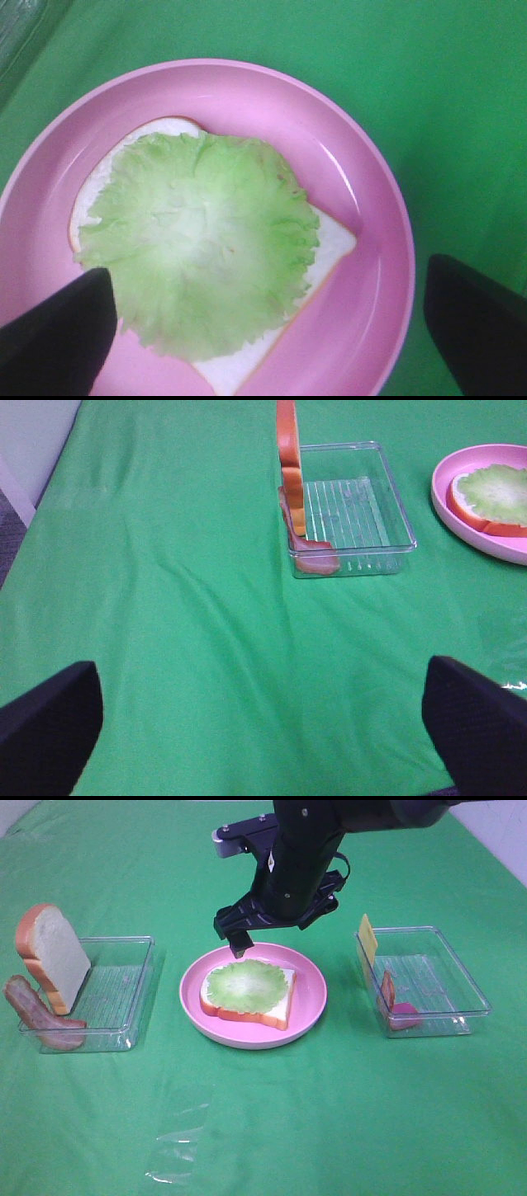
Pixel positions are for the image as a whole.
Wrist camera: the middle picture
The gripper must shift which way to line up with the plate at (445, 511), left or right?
right

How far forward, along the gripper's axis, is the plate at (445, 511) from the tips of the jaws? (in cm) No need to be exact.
37 centimetres

